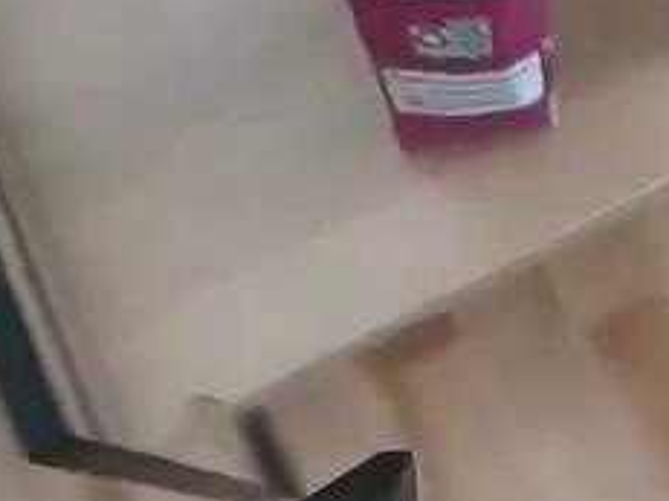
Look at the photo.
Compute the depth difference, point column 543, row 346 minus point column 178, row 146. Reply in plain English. The gap is 10.7 cm.
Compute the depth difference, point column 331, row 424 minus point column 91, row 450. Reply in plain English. The gap is 16.2 cm.
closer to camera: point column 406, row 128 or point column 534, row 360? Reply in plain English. Point column 406, row 128 is the nearer one.
